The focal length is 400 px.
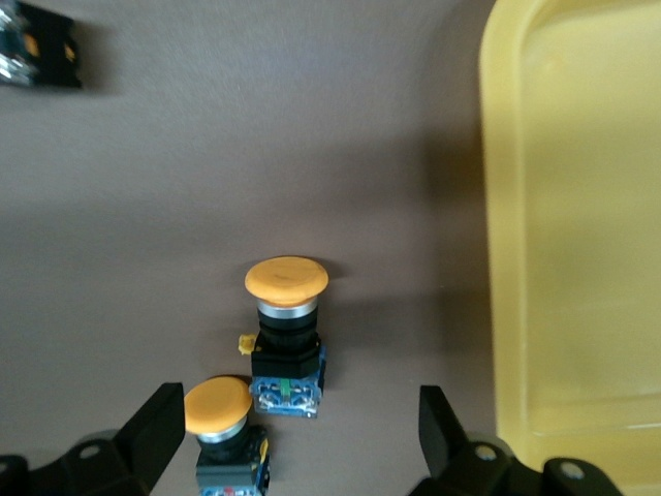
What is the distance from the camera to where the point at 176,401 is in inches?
5.60

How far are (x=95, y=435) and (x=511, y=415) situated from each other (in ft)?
0.811

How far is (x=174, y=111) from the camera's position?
0.182 meters

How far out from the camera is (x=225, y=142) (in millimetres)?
186

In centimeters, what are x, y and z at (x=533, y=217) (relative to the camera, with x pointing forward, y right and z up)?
(18.9, 9.5, 1.5)

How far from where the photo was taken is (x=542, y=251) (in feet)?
0.637

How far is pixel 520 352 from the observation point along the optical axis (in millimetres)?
184

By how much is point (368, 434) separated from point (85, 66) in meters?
0.241

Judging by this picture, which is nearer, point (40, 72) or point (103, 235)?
point (40, 72)

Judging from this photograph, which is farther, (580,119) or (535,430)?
(535,430)

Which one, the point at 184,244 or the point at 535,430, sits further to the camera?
the point at 535,430

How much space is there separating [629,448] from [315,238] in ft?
0.687

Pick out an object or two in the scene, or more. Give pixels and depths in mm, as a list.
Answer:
- striped red-capped button (36, 47): 159 mm
- yellow tray (578, 207): 186 mm

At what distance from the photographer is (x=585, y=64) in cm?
16.6

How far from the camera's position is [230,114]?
18.1cm

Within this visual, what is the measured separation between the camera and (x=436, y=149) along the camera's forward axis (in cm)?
18.1

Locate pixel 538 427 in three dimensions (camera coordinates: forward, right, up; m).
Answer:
(0.228, 0.118, -0.102)

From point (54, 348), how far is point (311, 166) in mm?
185
